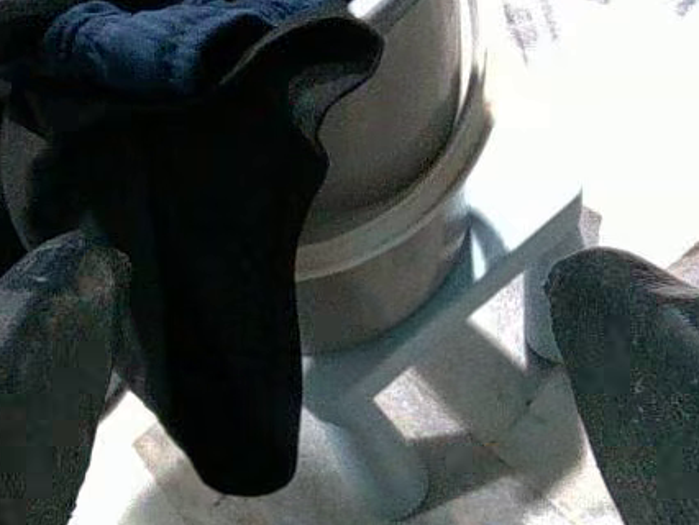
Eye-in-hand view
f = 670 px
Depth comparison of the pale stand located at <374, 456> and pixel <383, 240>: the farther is the pale stand located at <374, 456>.
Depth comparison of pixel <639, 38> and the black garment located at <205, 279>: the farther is pixel <639, 38>.
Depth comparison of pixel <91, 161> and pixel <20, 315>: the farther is pixel <91, 161>.
